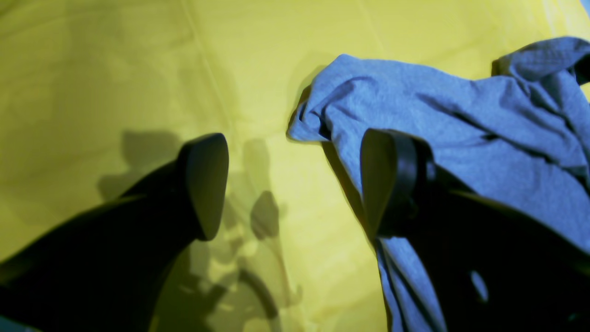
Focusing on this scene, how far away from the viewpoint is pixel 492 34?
1.271ft

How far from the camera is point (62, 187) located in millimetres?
217

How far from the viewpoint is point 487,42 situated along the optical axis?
382 millimetres

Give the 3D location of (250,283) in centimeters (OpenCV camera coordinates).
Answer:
(-4.7, 10.9, 23.7)

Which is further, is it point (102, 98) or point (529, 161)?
point (529, 161)

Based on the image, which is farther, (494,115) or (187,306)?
(494,115)

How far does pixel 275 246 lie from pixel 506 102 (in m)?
0.362

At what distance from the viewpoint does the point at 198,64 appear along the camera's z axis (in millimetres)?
265

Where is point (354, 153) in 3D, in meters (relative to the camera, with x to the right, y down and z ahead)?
(0.056, -0.016, 0.259)

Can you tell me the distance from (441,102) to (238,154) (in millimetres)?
260

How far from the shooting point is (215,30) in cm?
27.7

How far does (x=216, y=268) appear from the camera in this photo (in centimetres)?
23.3

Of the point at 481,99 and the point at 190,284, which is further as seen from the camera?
the point at 481,99

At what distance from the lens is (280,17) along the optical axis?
29.7 cm

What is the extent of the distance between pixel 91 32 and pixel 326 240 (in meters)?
0.315

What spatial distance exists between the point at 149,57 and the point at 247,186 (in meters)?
0.165

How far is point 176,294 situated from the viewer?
222mm

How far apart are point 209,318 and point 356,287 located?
0.143 meters

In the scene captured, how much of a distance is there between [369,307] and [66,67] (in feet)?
1.246

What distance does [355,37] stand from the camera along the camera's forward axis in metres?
0.316

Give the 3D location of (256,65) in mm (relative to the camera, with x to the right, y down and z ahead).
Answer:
(-48, -116, 280)
